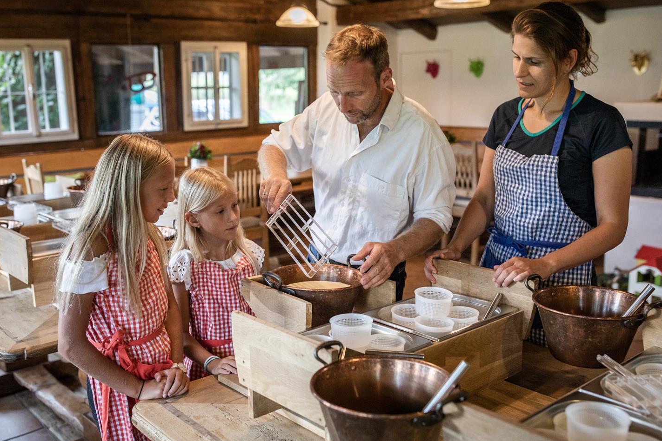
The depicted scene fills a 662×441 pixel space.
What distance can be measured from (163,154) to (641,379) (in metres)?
1.18

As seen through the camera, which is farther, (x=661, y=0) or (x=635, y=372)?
(x=661, y=0)

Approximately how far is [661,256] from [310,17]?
3.42 meters

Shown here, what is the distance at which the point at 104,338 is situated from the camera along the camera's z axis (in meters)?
1.56

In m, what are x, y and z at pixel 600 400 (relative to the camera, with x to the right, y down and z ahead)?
(0.44, 0.29, 1.03)

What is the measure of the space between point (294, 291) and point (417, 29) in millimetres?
6730

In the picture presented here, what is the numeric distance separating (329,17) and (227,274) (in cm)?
635

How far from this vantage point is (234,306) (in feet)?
6.09

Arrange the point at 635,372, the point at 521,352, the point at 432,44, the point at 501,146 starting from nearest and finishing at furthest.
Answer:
the point at 635,372 → the point at 521,352 → the point at 501,146 → the point at 432,44

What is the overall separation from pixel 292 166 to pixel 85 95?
4.49m

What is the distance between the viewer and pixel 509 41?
22.2ft

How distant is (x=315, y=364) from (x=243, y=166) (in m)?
4.05

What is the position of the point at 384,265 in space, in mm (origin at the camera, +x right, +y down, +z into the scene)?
(129, 108, 1510)

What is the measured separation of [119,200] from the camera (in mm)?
1541

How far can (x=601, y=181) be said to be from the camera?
1599 millimetres

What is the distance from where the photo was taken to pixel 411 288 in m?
4.82

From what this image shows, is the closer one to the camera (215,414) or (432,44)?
(215,414)

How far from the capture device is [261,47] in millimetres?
7399

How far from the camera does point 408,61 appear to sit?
802 centimetres

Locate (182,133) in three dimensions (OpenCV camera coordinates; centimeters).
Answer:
(-160, -94, 679)

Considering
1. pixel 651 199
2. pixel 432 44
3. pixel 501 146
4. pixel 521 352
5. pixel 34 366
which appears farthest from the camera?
pixel 432 44

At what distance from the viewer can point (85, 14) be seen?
5905 mm

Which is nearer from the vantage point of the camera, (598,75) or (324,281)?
(324,281)
